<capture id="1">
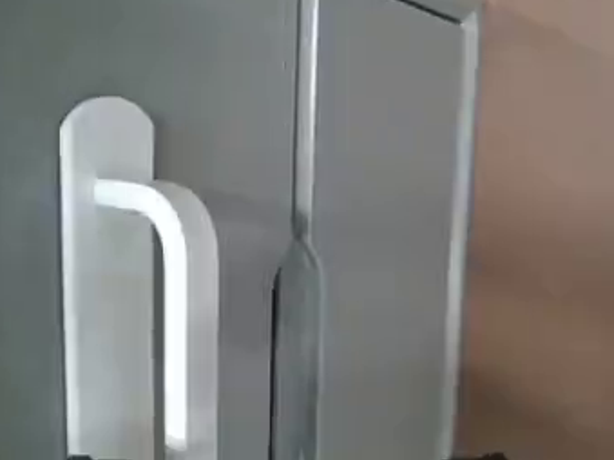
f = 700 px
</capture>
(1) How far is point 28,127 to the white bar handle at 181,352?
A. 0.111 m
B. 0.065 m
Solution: B
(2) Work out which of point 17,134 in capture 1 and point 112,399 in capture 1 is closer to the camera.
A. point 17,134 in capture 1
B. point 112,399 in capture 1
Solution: A
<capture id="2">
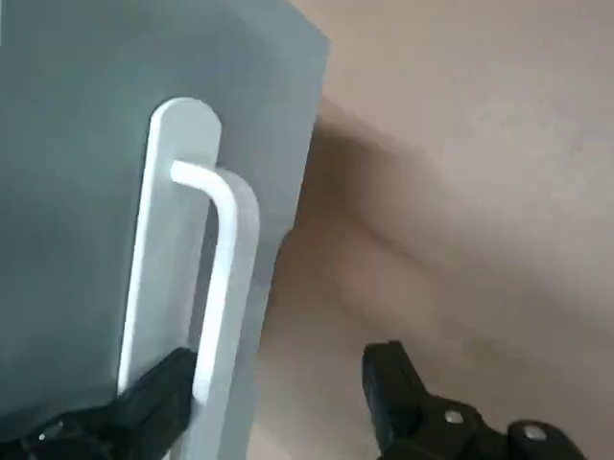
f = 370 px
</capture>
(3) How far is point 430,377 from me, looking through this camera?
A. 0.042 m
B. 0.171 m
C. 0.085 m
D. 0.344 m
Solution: D
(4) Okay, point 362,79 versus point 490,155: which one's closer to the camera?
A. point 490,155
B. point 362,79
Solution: A
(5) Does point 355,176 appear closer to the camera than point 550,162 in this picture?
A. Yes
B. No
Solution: B
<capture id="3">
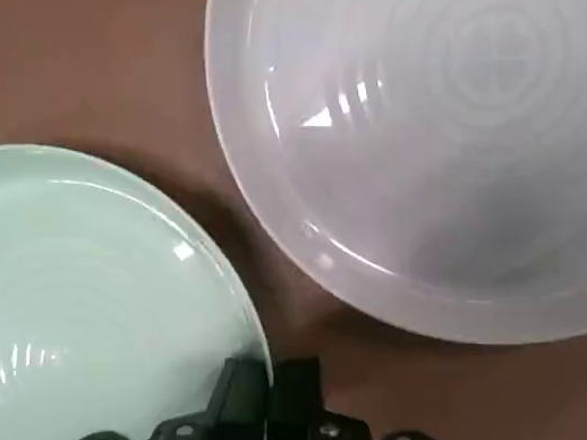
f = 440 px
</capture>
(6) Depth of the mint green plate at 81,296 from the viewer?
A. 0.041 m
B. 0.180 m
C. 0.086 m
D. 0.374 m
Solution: B
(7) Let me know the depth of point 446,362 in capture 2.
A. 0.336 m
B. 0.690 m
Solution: A
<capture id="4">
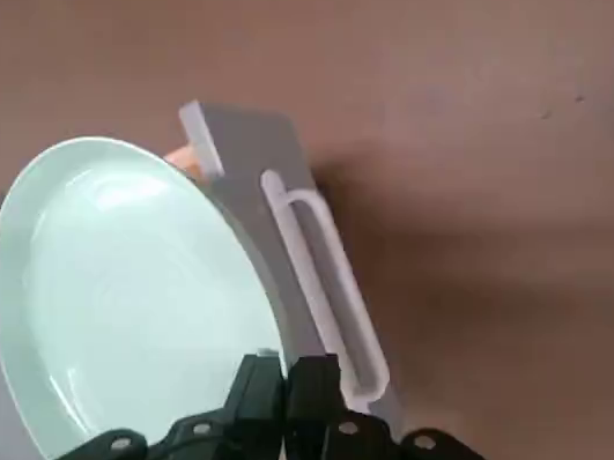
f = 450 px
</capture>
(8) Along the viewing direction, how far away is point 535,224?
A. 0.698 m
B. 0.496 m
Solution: B
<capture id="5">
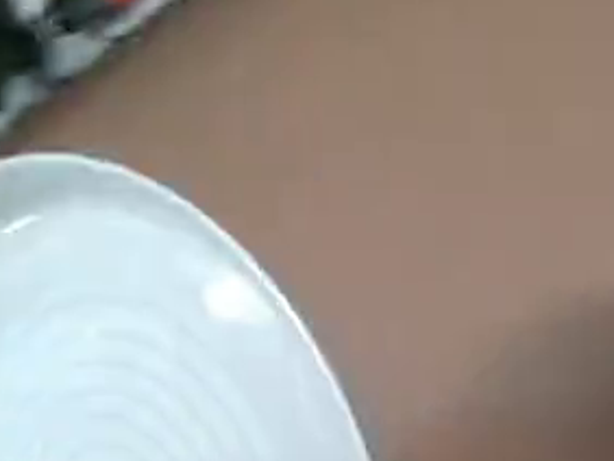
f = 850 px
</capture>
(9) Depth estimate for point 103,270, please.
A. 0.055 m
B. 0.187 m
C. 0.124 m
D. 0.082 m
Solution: B
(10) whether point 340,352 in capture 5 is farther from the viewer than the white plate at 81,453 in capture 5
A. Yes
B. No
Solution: A
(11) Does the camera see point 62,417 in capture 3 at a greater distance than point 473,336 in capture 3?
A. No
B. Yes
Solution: B
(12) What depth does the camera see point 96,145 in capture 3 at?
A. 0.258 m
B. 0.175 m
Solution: B
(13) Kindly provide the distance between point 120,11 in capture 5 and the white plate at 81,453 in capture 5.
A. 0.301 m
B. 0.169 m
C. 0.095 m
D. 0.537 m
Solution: D
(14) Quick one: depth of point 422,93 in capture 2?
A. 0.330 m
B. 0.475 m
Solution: A
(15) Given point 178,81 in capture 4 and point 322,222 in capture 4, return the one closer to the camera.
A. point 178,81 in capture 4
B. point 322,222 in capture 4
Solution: B
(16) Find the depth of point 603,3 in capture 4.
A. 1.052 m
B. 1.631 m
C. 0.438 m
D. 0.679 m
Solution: C
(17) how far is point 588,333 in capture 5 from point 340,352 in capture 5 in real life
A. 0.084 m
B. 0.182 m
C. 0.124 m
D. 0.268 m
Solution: B
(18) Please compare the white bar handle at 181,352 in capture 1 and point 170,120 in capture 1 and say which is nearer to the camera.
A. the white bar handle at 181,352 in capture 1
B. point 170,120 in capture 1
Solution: A
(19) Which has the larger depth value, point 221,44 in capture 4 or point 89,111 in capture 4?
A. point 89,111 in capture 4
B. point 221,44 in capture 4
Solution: A
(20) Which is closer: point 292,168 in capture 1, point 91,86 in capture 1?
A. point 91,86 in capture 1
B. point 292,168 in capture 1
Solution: A
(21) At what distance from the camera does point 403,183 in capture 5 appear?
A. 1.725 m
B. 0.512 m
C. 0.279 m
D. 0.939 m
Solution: B
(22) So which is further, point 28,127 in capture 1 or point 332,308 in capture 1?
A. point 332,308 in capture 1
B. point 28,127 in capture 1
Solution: A
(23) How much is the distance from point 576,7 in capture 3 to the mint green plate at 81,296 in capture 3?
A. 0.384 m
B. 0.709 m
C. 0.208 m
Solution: C
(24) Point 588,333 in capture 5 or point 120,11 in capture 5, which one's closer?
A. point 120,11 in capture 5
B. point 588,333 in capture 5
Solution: B
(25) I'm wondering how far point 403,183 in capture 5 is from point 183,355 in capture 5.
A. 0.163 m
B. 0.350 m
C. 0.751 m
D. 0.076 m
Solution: B
